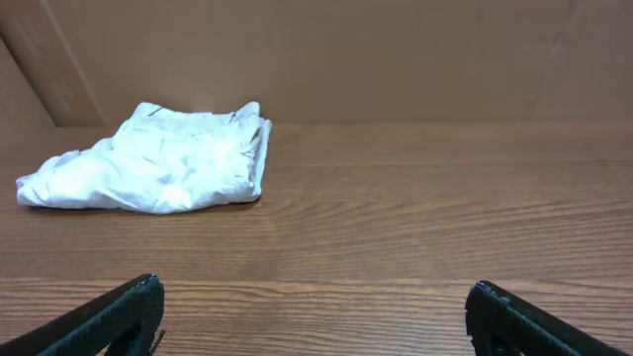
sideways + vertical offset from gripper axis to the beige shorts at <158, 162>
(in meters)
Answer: left by 0.207 m and down by 0.093 m
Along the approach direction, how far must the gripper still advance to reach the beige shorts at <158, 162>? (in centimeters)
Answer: roughly 31.2 cm
